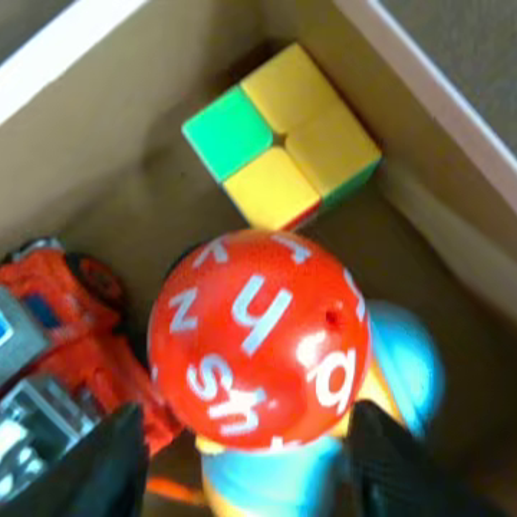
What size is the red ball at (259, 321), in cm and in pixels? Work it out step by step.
Actual span ≈ 5.6 cm
Edge pixels: (259, 231), (259, 450)
Apparent span = 450 − 231 = 219 px
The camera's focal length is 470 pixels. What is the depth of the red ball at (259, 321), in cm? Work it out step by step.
Distance from the camera = focal length × actual span / apparent span = 470 × 5.6 / 219 = 12.0 cm
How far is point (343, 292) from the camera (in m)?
0.120
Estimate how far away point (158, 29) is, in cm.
14.0
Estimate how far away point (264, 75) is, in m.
0.161
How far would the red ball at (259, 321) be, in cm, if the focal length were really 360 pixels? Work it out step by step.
Distance from the camera = focal length × actual span / apparent span = 360 × 5.6 / 219 = 9.2 cm
